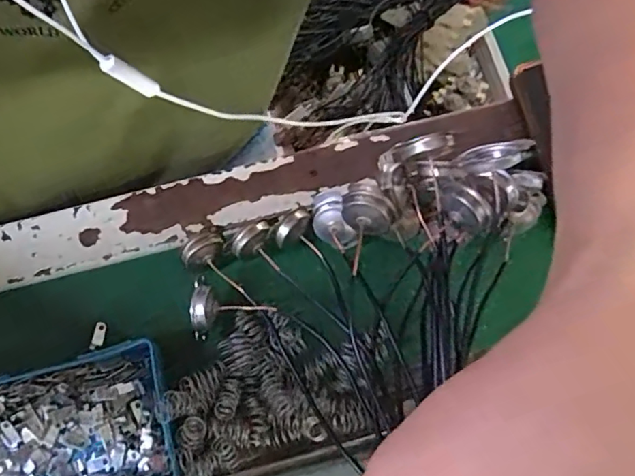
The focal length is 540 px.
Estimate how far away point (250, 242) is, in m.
0.296
